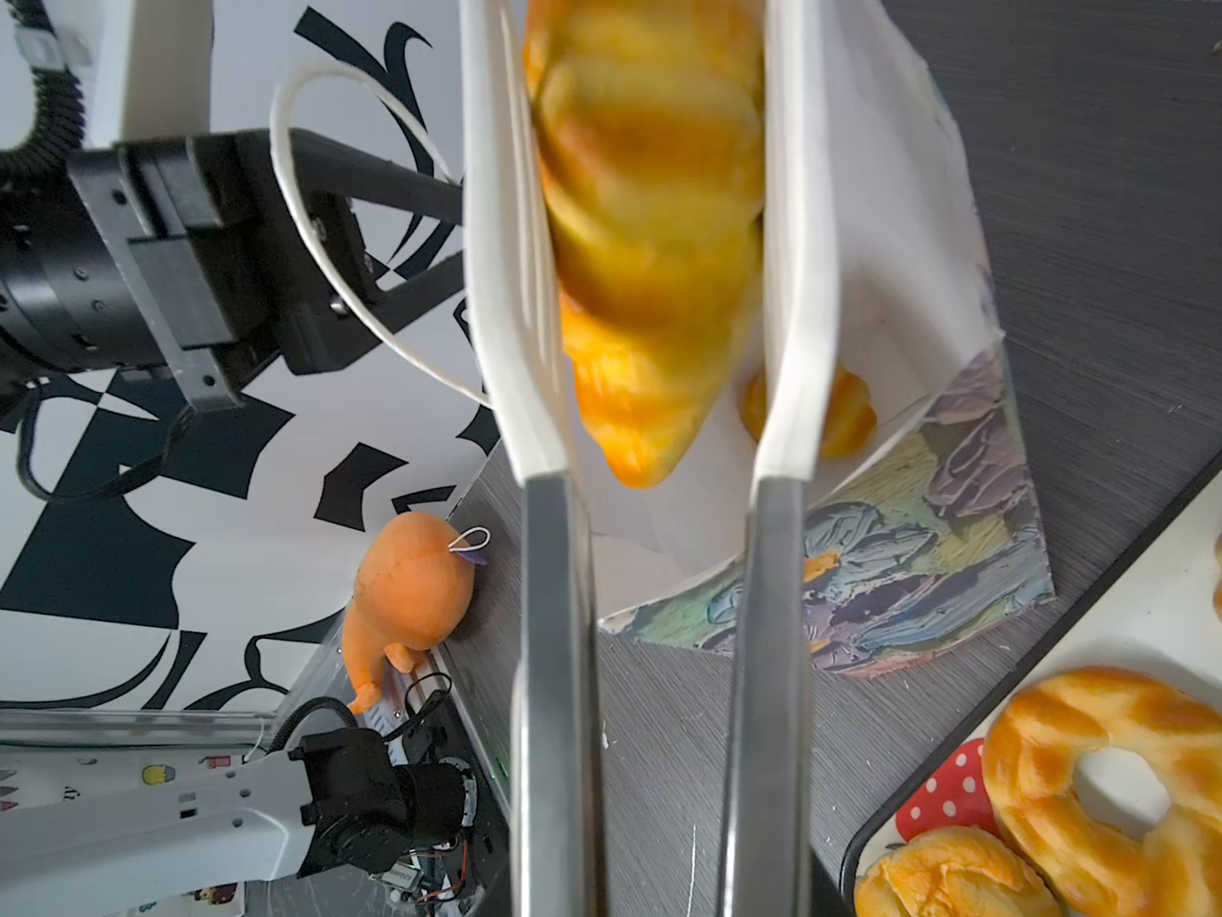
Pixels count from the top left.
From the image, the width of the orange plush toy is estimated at 9 centimeters.
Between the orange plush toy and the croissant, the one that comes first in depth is the croissant.
